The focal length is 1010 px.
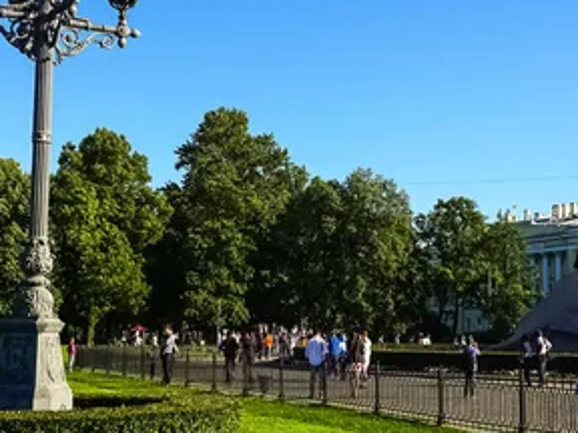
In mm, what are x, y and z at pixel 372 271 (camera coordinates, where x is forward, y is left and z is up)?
(62162, -5107, -3382)

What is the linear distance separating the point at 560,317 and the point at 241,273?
3149 cm

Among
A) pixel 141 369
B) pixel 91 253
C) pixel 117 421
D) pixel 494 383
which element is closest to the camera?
pixel 117 421

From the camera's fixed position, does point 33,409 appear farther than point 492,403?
No

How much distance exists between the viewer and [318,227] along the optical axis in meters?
62.3

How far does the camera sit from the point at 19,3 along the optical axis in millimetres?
15089

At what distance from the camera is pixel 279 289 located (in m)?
65.1

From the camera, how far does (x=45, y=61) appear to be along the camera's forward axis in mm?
14448

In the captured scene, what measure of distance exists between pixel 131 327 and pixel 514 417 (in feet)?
185

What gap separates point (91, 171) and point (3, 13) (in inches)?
2060

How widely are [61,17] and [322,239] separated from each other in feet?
159

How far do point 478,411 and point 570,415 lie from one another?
2744 mm

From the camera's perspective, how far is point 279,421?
20.2m

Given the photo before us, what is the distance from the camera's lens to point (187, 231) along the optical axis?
66.1 m

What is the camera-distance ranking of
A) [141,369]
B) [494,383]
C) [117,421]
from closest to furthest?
[117,421] < [494,383] < [141,369]

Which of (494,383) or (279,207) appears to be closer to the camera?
(494,383)

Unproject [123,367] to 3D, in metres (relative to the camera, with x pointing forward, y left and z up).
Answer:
(39.69, 6.48, -5.92)

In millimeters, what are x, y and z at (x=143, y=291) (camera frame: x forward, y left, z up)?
(63287, 9092, -4697)

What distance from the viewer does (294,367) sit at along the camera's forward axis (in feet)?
150

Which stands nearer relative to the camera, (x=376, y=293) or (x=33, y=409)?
(x=33, y=409)

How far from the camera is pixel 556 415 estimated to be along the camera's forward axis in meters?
18.3

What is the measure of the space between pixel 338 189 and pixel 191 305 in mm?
11539

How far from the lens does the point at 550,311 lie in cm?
3626
